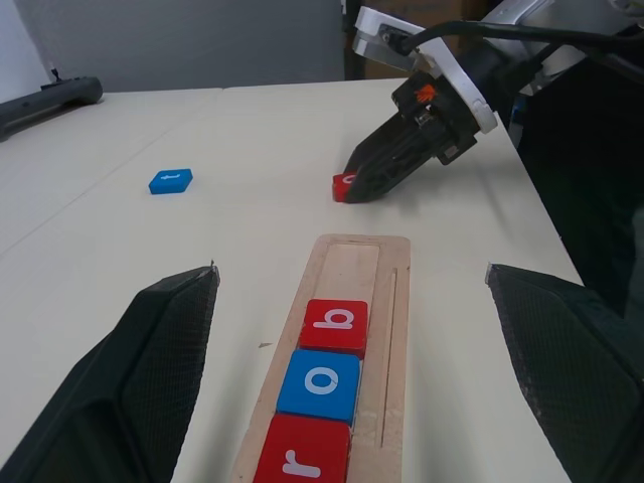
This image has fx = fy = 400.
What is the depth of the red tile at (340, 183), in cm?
28.0
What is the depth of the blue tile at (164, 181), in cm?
31.8
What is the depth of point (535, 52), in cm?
24.1
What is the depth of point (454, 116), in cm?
24.9
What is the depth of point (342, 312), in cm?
18.4
